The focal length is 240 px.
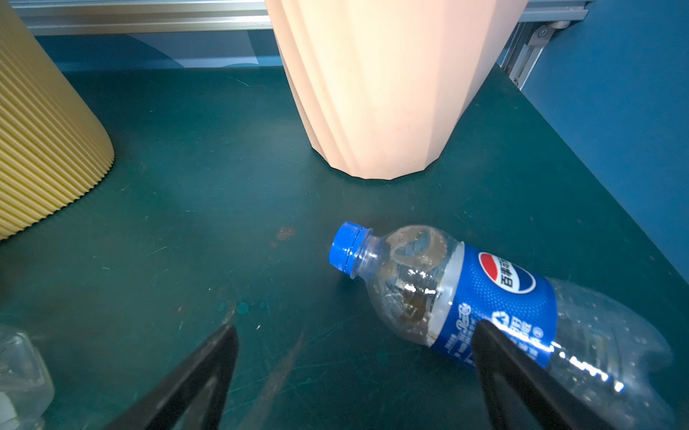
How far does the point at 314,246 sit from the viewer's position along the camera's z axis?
0.194m

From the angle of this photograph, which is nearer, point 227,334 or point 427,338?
point 227,334

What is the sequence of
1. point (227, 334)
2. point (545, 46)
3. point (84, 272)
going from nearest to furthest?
1. point (227, 334)
2. point (84, 272)
3. point (545, 46)

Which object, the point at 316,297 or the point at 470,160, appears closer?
the point at 316,297

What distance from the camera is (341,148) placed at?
0.204 metres

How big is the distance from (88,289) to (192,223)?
0.077 m

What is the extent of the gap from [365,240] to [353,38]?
105mm

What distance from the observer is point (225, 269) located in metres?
0.184

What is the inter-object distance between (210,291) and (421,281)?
0.149 m

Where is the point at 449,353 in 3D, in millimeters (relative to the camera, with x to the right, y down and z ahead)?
(51, 74, 120)

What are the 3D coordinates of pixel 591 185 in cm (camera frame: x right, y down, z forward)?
(23.0, -0.9, 22.6)

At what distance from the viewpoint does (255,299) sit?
170 mm

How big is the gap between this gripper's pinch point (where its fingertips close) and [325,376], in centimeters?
7.1

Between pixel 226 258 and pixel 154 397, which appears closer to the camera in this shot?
pixel 154 397

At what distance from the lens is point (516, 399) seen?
3.03 inches

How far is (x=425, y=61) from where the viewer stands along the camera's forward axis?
5.34 inches

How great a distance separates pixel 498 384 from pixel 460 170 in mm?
191

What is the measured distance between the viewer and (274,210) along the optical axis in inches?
8.51

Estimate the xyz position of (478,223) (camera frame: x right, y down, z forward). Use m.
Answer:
(0.112, 0.021, 0.204)

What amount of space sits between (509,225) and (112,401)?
0.292 meters

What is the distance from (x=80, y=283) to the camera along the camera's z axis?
0.179 metres

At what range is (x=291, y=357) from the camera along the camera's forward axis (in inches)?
5.87

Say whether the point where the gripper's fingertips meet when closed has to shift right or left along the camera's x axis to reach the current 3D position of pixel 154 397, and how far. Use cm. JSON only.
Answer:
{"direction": "left", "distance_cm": 4.7}

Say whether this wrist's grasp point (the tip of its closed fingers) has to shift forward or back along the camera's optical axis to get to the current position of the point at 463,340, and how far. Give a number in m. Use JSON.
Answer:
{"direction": "forward", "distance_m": 0.018}

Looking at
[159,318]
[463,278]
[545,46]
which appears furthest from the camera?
[545,46]

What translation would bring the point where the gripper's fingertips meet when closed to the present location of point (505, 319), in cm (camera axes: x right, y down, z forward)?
(7.2, 0.1, 1.3)

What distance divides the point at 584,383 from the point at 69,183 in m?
0.376
